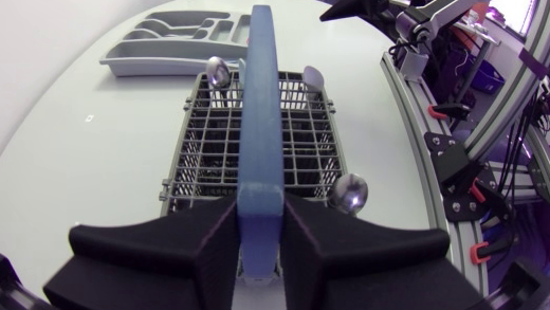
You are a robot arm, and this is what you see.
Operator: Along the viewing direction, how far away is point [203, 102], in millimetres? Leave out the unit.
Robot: 237
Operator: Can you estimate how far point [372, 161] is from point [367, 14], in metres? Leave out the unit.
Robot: 0.229
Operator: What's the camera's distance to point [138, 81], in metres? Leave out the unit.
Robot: 0.435
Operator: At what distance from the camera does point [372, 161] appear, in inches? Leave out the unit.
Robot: 14.1
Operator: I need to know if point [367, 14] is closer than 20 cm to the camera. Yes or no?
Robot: no
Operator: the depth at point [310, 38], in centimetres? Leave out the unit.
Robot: 58.7
